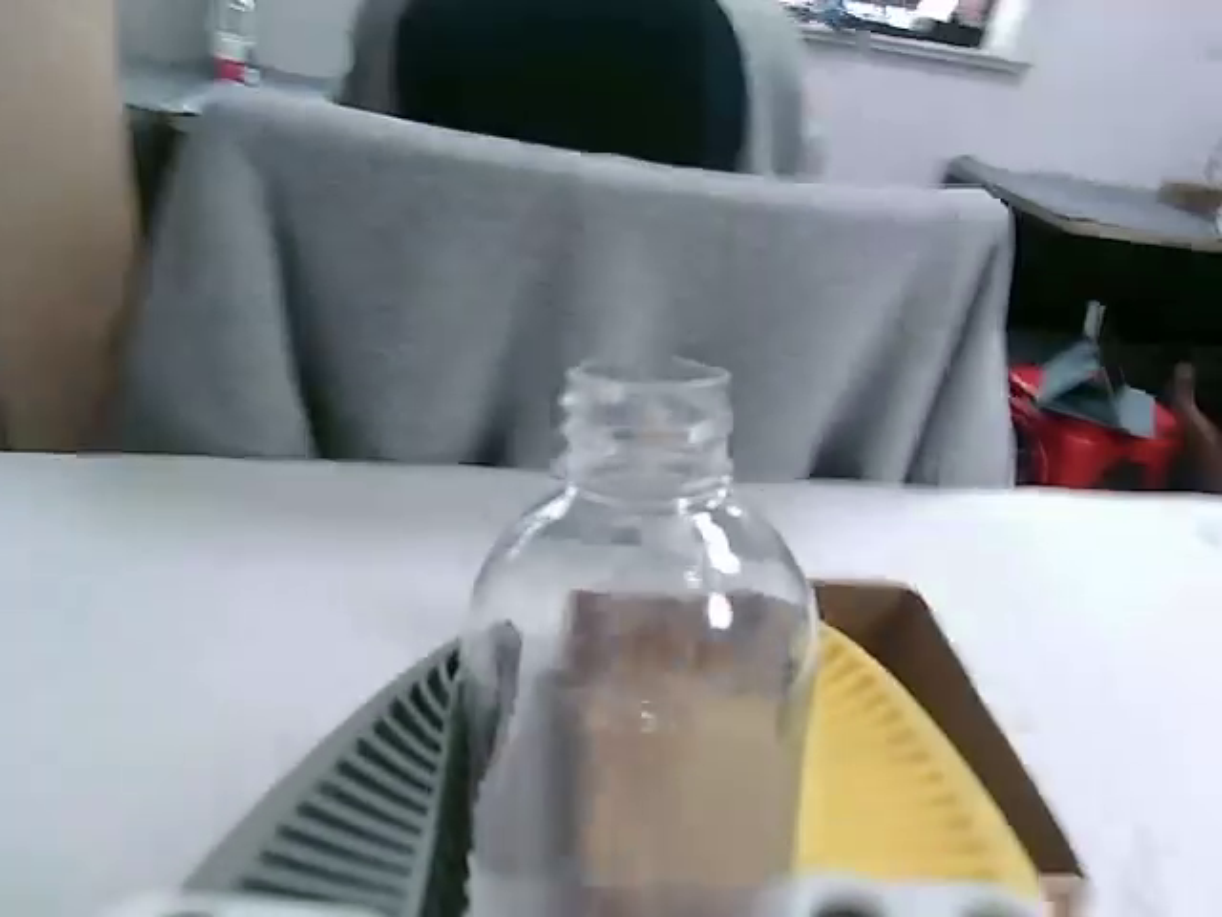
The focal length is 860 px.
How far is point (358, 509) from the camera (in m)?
0.49
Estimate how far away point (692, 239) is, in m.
0.47
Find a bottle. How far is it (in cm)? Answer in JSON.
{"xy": [638, 644], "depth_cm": 9.2}
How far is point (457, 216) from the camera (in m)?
0.46
